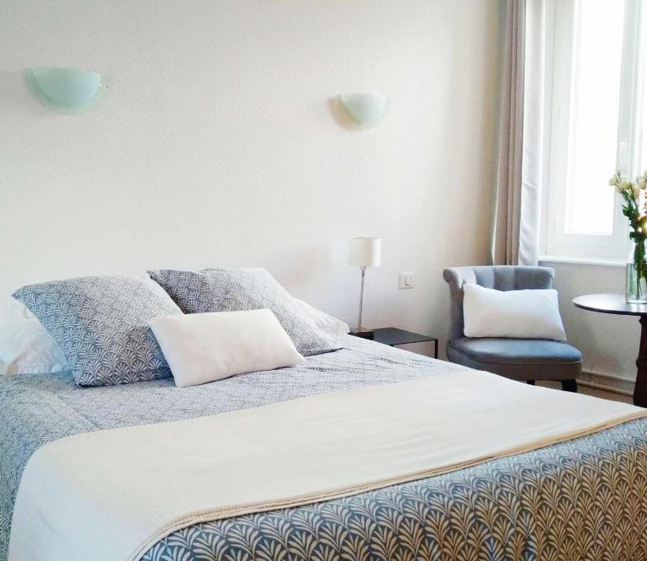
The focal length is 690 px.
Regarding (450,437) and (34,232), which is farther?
(34,232)

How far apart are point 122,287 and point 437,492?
5.02 feet

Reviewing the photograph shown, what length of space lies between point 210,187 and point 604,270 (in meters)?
2.18

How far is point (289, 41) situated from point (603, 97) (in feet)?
5.99

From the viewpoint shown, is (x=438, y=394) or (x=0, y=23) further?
(x=0, y=23)

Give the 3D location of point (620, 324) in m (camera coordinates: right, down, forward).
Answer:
(1.61, 0.24, 3.74)

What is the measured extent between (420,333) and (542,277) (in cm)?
75

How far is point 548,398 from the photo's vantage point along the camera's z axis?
81.4 inches

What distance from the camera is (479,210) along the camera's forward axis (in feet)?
13.5

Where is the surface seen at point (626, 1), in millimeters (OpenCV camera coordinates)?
(1642, -1515, 3718)

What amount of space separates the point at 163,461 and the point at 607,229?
124 inches

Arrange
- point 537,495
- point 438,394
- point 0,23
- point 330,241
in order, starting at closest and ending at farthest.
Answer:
point 537,495
point 438,394
point 0,23
point 330,241

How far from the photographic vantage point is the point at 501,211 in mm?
4044

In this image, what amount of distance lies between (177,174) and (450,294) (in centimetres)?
158

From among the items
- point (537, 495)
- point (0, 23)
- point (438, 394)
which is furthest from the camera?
point (0, 23)

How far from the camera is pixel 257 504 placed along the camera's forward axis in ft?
4.28

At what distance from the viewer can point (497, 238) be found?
13.4 ft

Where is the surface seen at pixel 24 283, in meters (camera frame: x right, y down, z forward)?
(-1.20, 0.01, 2.79)

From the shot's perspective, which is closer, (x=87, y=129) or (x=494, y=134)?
(x=87, y=129)

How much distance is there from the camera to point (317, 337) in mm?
2755

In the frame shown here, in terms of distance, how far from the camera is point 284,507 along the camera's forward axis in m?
1.31

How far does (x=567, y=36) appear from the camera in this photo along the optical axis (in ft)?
13.1

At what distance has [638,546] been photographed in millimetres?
1656
